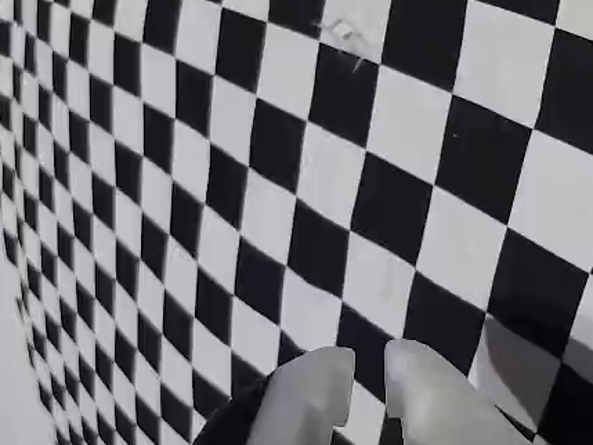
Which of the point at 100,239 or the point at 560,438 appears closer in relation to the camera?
the point at 560,438

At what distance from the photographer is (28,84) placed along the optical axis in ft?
1.085

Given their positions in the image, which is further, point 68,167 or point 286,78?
point 68,167

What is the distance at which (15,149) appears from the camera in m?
0.363

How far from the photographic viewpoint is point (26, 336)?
16.28 inches

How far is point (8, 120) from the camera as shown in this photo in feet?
1.189

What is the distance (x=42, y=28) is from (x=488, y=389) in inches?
9.64

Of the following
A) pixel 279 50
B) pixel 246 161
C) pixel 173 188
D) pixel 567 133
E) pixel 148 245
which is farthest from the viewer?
pixel 148 245

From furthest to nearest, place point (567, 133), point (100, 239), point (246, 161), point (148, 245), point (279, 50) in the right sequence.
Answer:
1. point (100, 239)
2. point (148, 245)
3. point (246, 161)
4. point (279, 50)
5. point (567, 133)

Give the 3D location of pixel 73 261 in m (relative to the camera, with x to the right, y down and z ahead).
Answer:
(-0.100, 0.017, 0.327)

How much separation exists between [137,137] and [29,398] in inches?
10.45

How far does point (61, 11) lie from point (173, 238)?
0.369ft

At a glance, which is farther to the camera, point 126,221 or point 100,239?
point 100,239

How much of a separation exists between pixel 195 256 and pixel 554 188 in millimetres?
131

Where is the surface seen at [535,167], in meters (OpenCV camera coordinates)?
(0.045, -0.010, 0.136)

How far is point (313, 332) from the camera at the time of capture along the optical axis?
0.654ft

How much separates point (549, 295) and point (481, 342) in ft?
0.072

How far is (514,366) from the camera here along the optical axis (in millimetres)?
150

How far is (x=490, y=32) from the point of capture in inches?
5.39

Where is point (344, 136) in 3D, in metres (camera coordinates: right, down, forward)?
(0.011, -0.020, 0.174)

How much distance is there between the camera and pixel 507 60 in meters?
0.135

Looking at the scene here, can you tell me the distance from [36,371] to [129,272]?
17.6 cm

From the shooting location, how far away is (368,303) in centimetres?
18.1
